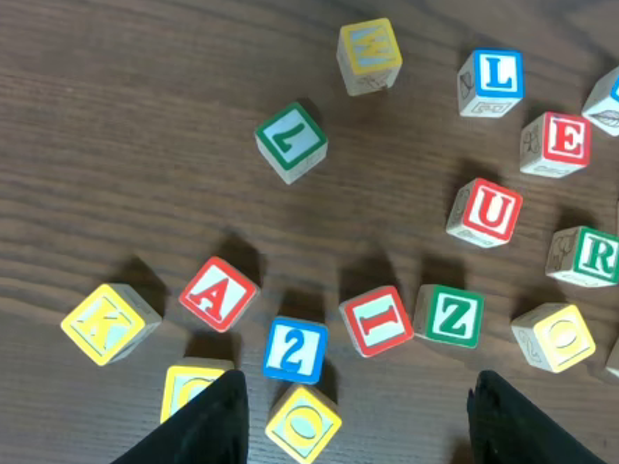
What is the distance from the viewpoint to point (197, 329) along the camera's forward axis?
0.871 ft

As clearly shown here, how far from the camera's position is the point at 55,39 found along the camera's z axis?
0.29 metres

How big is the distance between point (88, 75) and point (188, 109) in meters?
0.06

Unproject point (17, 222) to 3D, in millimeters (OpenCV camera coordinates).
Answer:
(-164, -5, 272)

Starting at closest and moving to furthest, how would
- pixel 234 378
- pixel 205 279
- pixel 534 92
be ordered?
pixel 234 378 → pixel 205 279 → pixel 534 92

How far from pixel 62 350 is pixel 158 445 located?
0.23 m

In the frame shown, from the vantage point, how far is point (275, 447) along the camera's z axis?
258 millimetres

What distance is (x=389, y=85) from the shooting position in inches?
11.16

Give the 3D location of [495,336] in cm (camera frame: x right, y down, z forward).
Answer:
(11.5, 6.4, 26.8)

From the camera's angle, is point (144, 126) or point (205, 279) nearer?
point (205, 279)

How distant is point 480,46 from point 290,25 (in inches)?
4.96

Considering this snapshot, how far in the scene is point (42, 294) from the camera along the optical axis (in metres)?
0.27

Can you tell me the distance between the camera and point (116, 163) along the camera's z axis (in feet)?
0.91

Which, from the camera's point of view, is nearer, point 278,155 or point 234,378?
point 234,378

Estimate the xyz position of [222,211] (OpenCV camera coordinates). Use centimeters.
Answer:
(-5.1, -1.2, 27.5)

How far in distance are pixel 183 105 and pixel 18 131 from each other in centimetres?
9.4

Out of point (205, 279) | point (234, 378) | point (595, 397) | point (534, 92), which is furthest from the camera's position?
point (534, 92)

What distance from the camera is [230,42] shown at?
0.951 feet

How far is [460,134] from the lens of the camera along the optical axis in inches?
11.22

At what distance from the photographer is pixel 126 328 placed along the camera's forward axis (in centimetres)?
23.5

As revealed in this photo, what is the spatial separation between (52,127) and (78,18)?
70mm

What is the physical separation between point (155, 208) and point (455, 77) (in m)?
0.20
